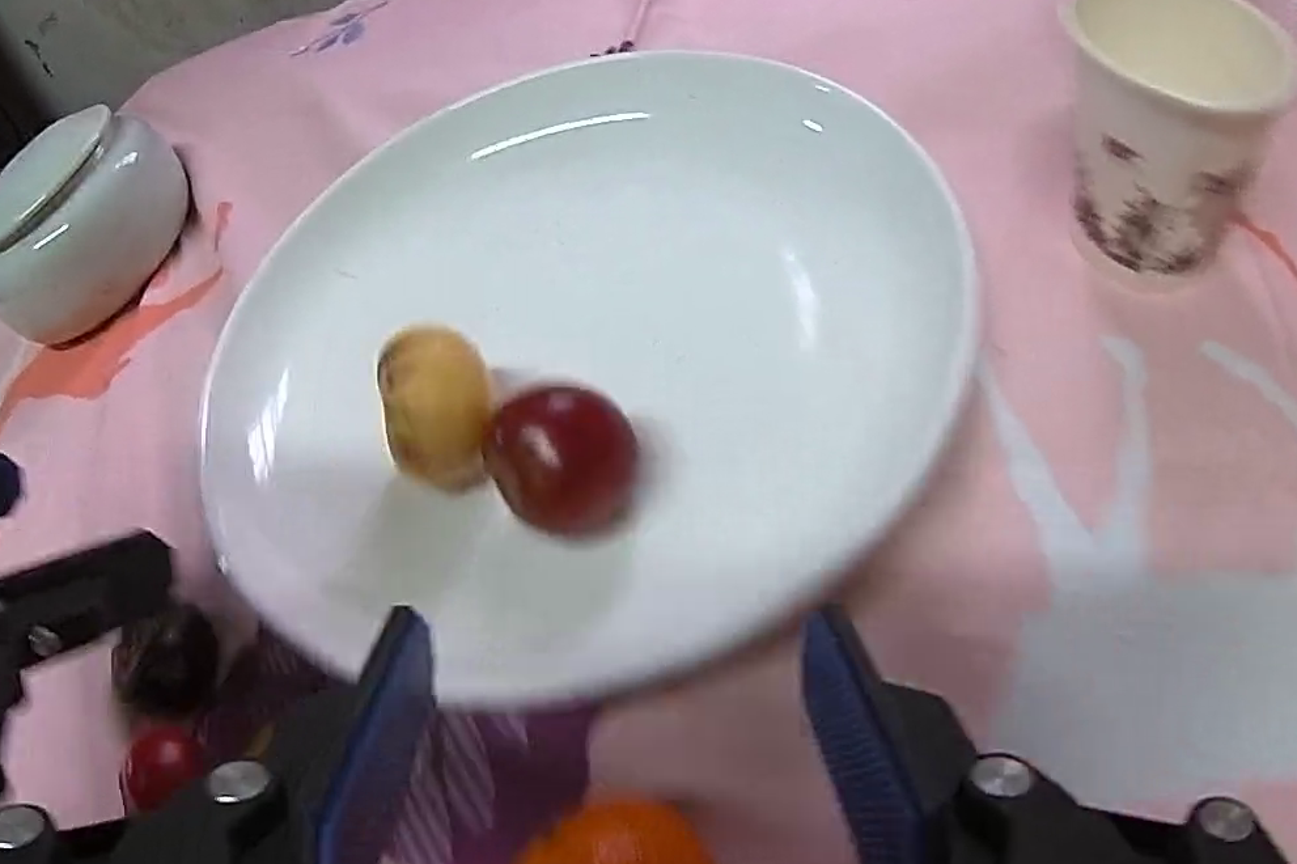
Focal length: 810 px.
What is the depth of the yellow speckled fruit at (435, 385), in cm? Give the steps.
Real size ≈ 4.9 cm
Endpoints: (426, 324), (451, 491)
Apparent size = √((451 - 426)² + (491 - 324)²) = 169 px
Distance = focal length · real size / apparent size = 810 · 4.9 / 169 = 23.5 cm
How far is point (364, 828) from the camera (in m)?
0.08
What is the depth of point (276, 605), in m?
0.20
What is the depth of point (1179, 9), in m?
0.18
